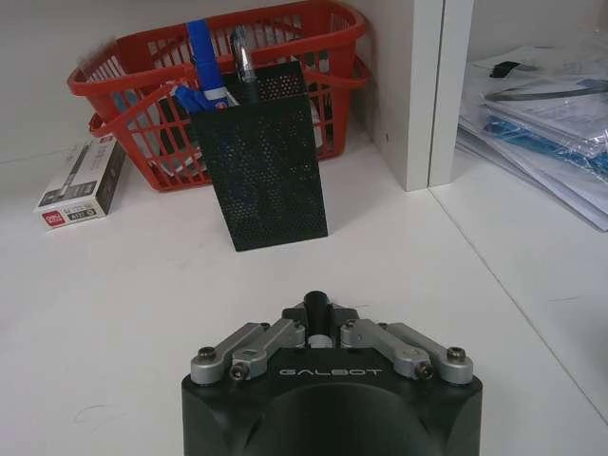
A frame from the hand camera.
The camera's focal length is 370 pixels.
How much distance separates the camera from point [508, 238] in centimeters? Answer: around 25.3 centimetres
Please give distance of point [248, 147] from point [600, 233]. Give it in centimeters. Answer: around 23.8 centimetres
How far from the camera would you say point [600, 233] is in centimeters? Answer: around 24.5 centimetres
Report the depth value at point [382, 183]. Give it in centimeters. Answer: around 32.3 centimetres
